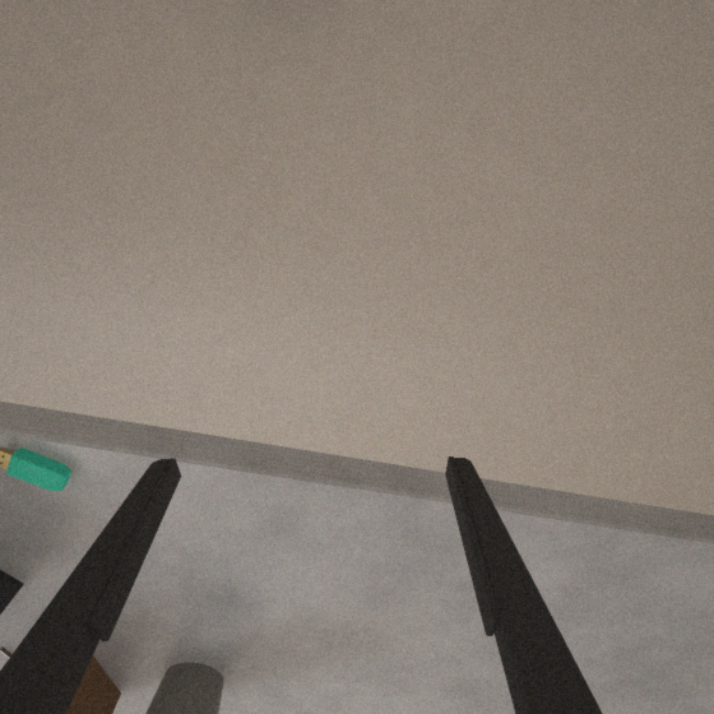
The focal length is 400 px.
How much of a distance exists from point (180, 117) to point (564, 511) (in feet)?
3.490

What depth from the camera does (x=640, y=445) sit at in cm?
133.9

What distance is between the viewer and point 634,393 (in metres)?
1.247

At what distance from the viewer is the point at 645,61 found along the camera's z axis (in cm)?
86.9

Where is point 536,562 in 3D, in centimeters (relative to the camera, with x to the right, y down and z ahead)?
(13.4, 15.4, 30.2)

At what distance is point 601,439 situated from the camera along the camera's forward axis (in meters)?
1.327

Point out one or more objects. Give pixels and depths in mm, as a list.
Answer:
- plug (35, 468): 251 mm

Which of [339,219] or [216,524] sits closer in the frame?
[216,524]

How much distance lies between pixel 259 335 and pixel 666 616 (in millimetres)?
1028

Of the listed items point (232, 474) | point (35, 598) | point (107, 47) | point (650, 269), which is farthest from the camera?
point (650, 269)

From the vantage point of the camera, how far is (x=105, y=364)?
1208 mm

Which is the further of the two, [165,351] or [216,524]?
[165,351]

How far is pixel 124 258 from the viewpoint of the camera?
106.5 cm

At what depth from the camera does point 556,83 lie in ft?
2.911

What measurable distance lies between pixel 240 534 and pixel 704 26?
1.275 metres

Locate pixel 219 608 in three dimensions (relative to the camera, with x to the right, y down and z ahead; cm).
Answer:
(-11.2, 20.5, 32.9)

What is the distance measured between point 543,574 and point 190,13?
44.62 inches

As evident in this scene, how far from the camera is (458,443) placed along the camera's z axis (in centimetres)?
133.7
